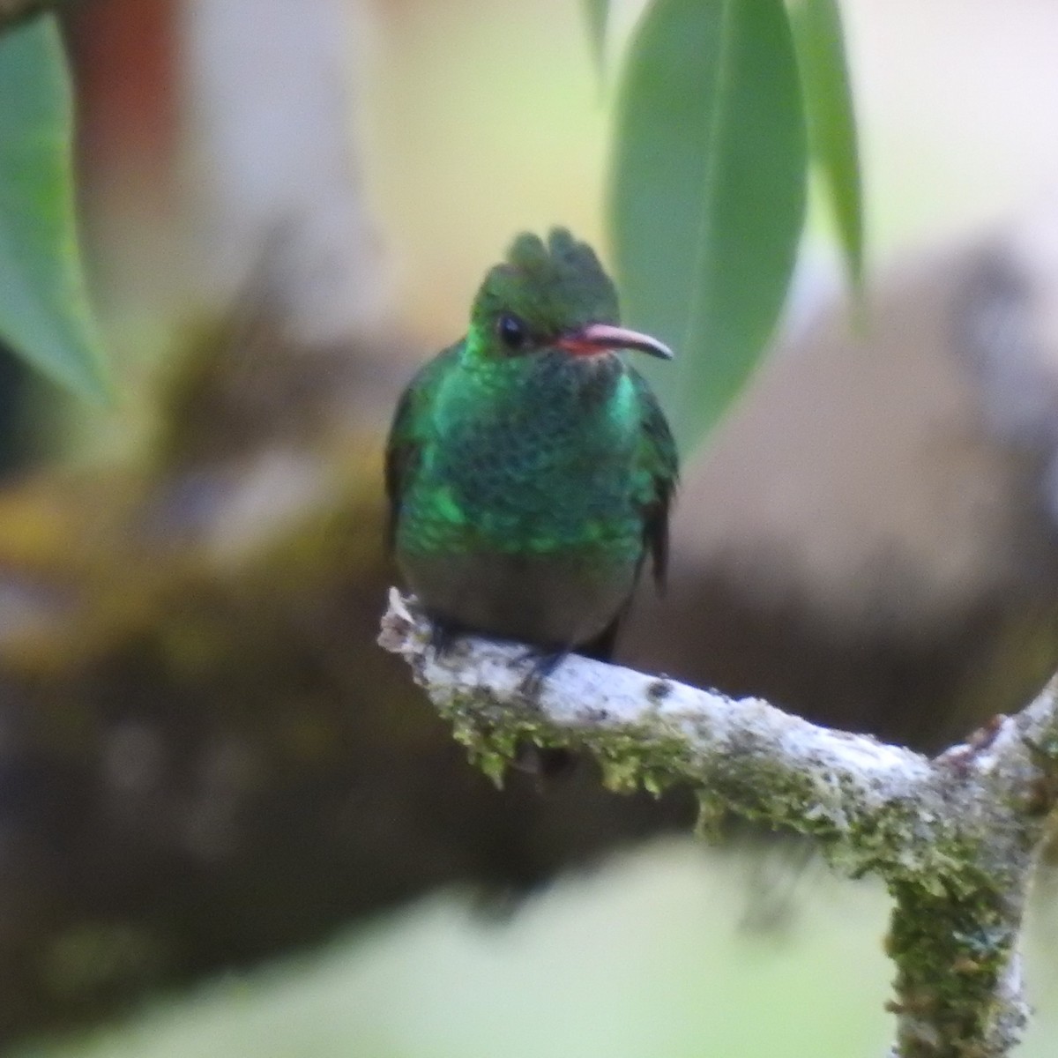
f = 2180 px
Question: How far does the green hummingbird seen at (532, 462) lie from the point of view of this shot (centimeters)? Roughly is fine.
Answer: 30

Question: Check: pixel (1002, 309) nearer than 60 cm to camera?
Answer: yep

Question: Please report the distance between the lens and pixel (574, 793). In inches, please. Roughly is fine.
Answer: 15

